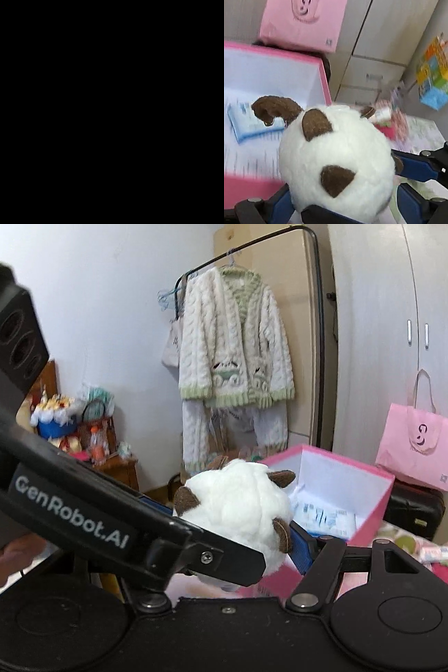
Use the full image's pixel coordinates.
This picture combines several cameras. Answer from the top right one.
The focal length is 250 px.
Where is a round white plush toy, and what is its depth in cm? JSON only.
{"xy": [336, 164], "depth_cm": 12.7}
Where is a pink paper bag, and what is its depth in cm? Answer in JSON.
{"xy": [303, 14], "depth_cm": 89.1}
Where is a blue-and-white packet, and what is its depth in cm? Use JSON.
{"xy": [246, 124], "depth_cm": 39.7}
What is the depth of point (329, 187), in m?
0.12
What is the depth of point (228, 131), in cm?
39.3
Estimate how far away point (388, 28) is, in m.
1.15
